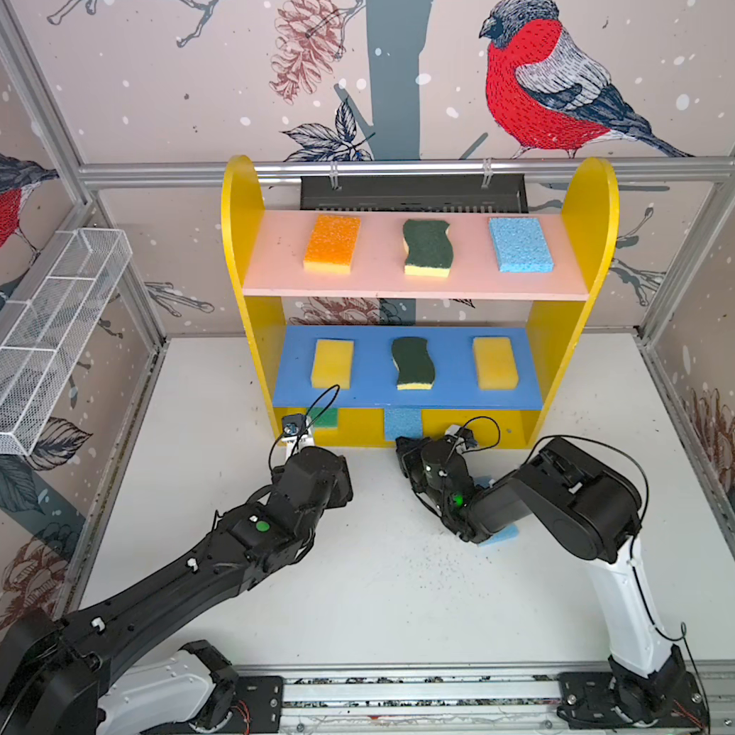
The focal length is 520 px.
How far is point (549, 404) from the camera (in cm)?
92.2
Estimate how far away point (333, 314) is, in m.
1.240
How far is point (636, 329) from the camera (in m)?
1.268
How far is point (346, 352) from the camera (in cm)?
98.4
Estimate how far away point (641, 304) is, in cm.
122.0
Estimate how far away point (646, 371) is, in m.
1.167
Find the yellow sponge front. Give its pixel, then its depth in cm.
(497, 366), 96.2 cm
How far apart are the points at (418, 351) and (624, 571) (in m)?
0.517
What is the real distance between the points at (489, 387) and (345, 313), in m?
0.447
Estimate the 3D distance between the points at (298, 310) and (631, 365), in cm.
78.3
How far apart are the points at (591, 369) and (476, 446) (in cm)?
40.2
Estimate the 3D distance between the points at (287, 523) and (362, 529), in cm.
33.1
